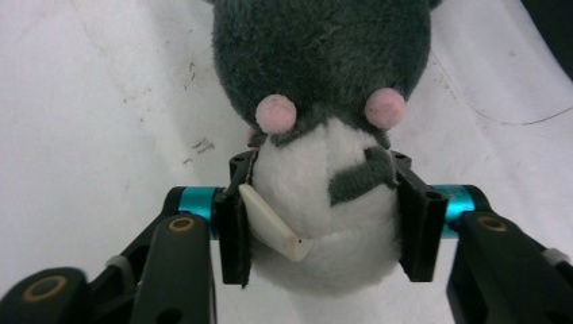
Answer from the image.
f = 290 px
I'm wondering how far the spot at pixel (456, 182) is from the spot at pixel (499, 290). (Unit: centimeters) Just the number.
7.3
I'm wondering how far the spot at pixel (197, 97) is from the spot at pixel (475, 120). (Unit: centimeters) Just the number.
11.4
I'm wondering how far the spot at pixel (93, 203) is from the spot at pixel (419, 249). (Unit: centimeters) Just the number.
13.4
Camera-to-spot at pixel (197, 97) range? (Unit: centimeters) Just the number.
12.7
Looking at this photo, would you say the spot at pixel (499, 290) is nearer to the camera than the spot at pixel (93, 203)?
yes
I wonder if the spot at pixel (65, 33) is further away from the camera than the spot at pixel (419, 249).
yes
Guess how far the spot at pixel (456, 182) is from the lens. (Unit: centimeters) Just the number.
11.6
